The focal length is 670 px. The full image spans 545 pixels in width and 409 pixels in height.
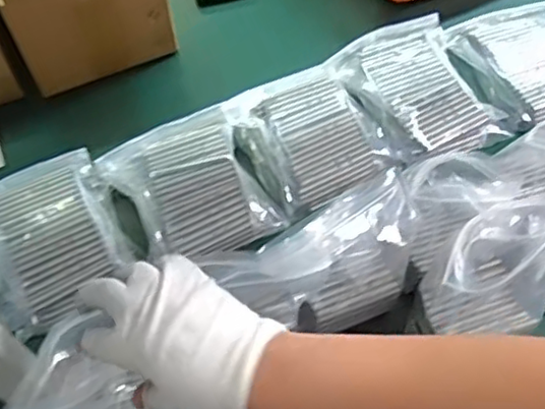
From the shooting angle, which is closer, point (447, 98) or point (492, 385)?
point (492, 385)

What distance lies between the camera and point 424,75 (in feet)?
2.30

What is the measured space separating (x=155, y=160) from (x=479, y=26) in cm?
42.0

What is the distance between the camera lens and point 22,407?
0.47 m

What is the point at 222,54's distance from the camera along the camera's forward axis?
32.12 inches

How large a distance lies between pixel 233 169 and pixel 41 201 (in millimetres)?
184

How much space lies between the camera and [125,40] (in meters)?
0.73

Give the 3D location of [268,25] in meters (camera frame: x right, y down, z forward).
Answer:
(-0.004, -0.223, 0.830)

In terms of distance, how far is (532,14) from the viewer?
0.80 m

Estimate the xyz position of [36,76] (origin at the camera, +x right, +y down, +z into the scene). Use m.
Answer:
(-0.262, -0.141, 0.738)

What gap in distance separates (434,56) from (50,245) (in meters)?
0.44

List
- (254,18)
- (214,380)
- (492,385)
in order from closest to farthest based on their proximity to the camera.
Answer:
(492,385) < (214,380) < (254,18)

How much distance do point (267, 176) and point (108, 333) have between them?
29.9cm

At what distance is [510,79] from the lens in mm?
762

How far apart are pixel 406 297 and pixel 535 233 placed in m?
0.14

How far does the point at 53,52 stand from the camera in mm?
712

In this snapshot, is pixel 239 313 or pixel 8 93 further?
pixel 8 93

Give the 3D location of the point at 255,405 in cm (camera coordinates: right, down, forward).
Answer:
(-1.0, 11.8, 39.2)

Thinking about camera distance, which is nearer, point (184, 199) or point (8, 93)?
point (184, 199)

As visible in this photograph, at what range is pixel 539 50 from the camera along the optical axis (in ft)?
2.50

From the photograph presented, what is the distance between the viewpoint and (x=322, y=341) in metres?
0.39

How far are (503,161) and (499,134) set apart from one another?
0.14m

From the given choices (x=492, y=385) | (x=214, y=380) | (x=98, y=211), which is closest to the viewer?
(x=492, y=385)
